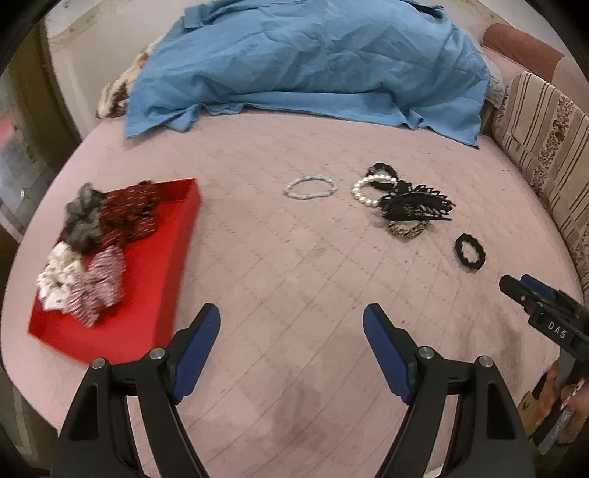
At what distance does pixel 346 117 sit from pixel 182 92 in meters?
0.386

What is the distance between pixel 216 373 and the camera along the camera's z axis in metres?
0.168

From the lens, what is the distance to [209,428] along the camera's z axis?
138 millimetres

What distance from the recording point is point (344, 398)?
159mm

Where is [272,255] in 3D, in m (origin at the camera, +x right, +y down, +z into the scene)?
(-0.021, 0.009, 0.241)

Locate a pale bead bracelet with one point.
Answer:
(309, 187)

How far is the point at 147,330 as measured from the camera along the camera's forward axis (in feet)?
0.591

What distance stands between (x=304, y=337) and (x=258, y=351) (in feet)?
0.139

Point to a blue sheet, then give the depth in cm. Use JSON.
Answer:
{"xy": [313, 66], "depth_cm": 37.6}

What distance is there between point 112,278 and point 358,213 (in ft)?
0.979

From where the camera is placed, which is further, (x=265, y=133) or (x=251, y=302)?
(x=265, y=133)

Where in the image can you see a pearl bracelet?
[368, 187]

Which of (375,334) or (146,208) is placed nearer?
(375,334)

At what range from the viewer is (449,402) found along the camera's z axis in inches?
5.69

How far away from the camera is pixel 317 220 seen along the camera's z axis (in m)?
0.268

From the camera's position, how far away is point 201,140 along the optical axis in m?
0.372

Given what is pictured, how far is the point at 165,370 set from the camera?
0.214 feet

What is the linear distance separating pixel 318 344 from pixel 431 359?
134 millimetres

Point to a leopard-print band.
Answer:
(405,229)

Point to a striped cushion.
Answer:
(545, 139)

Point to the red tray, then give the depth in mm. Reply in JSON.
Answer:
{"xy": [173, 250], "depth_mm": 199}

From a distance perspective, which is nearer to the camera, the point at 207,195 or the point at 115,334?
the point at 115,334

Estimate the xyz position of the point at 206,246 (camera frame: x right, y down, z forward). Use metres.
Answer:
(-0.098, -0.001, 0.244)
